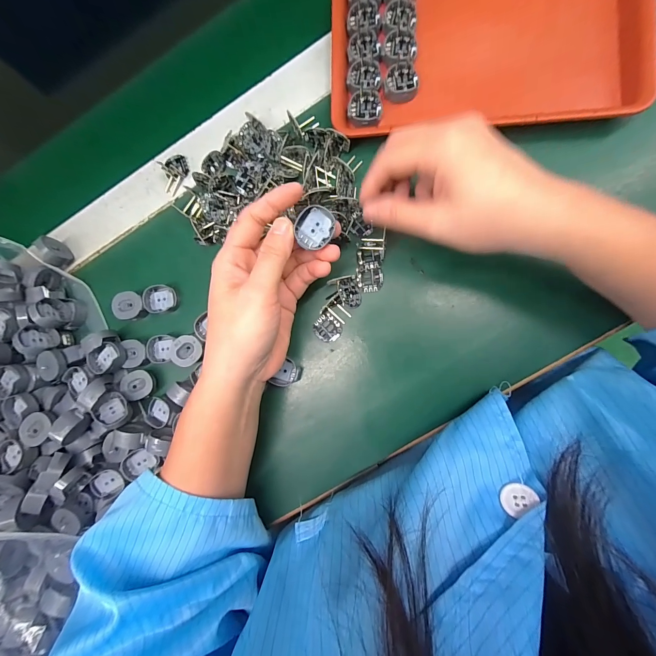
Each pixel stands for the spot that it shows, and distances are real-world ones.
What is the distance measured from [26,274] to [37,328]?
2.09 inches

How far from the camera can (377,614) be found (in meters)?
0.14

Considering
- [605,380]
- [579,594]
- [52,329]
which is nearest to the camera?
[579,594]

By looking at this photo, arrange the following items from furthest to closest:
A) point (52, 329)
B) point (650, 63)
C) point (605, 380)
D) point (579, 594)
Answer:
point (52, 329) → point (650, 63) → point (605, 380) → point (579, 594)

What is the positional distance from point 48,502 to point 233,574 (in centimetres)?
17.5

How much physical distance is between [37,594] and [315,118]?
461 millimetres

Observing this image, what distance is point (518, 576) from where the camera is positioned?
150mm

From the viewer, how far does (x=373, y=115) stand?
0.859 ft

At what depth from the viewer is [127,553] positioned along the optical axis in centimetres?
20.9

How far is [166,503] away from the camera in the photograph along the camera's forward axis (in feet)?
0.69

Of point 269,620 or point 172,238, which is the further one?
point 172,238

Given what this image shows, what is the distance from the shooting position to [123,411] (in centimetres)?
26.9

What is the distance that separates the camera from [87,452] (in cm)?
27.4

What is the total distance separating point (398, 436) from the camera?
0.865 ft

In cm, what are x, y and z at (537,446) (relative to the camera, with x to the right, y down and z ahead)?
(13.4, 7.6, 20.1)

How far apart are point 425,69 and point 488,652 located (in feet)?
1.27

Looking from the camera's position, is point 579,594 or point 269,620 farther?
point 269,620

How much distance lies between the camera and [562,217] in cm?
17.0

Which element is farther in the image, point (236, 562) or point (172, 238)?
point (172, 238)

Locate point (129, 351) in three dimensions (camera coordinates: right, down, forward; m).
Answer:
(-0.179, 0.021, 0.283)

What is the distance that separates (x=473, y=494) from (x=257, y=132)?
1.063 ft

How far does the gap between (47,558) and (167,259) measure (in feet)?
0.88

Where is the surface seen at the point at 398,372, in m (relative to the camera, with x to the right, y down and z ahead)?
(0.061, 0.039, 0.271)
